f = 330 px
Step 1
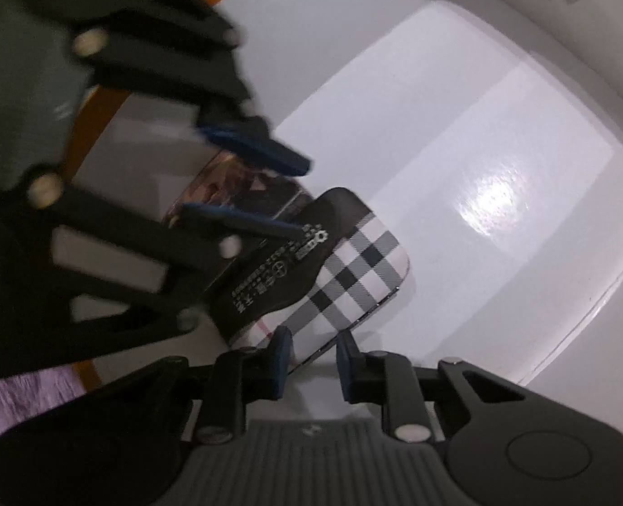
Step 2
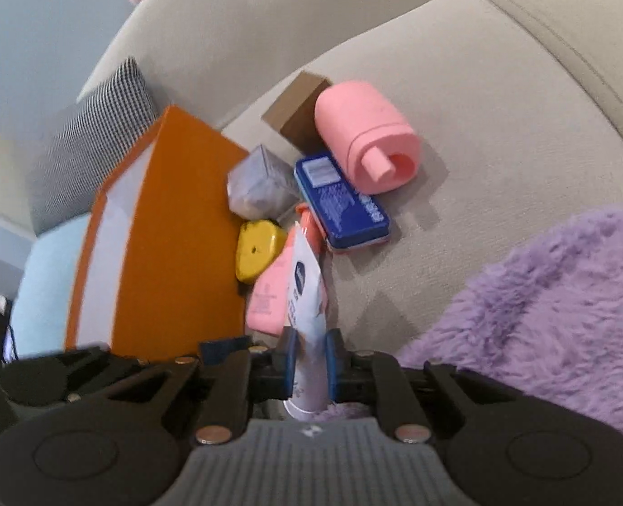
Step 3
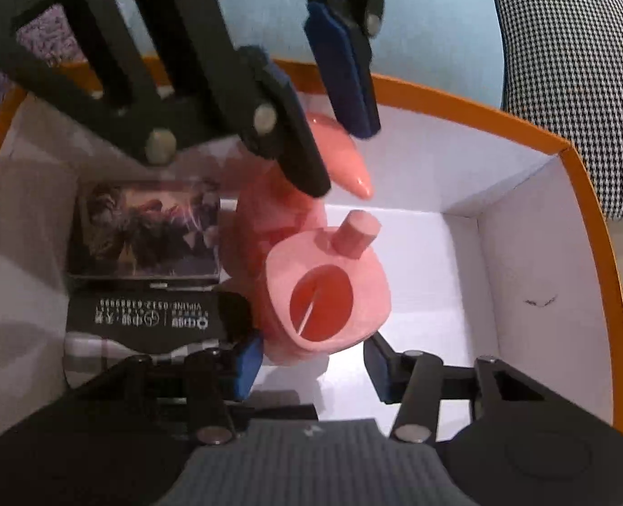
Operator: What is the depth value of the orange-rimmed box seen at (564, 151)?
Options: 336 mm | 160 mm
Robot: 160 mm
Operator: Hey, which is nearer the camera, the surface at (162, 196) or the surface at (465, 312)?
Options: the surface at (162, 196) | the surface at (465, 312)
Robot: the surface at (162, 196)
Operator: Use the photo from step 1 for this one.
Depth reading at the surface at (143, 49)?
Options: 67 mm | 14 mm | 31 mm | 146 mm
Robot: 67 mm
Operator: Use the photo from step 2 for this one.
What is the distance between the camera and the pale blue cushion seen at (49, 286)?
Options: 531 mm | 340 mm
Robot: 531 mm
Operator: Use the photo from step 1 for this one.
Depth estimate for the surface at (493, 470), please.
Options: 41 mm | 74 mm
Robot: 41 mm
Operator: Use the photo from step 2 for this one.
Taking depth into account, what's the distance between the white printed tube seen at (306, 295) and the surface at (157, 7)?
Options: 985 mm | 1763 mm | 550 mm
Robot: 550 mm
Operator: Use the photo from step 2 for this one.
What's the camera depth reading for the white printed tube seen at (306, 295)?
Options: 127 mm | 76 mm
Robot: 127 mm
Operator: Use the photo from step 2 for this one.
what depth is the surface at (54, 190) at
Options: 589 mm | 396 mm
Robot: 589 mm
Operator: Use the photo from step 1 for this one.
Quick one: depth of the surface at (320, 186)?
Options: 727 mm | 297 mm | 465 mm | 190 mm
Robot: 190 mm
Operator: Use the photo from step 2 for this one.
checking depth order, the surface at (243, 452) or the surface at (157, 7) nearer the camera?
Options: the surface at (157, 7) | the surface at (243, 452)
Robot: the surface at (243, 452)
